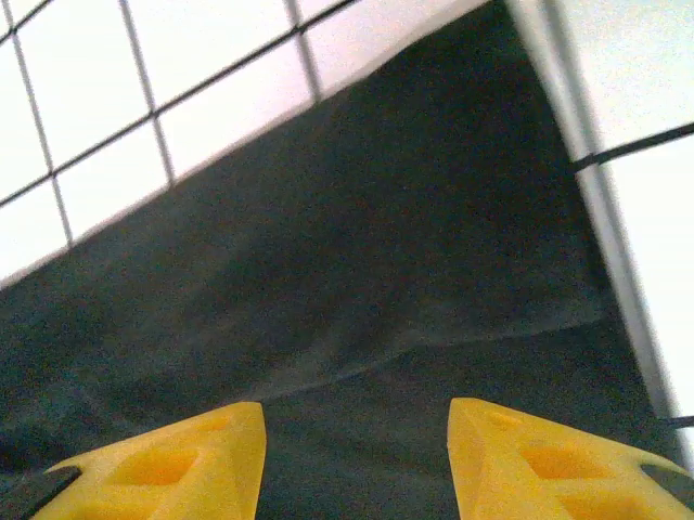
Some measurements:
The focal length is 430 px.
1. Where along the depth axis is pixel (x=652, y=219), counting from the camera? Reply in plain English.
150 mm or so.
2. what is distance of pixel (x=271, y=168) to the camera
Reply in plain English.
That's 210 mm.
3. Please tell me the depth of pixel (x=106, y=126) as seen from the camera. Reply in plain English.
About 257 mm.
